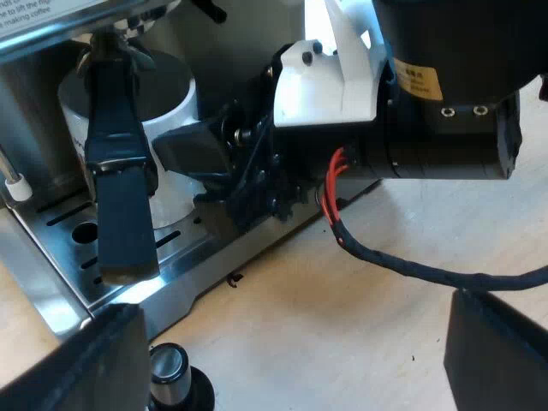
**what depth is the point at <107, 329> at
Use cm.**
It's roughly 10.0 cm from the lens.

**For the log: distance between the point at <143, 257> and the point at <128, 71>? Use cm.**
Somewhere around 10.7 cm.

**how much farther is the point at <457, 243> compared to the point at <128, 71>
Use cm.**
19.9 cm farther.

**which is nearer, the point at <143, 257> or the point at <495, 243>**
The point at <143, 257> is the nearer one.

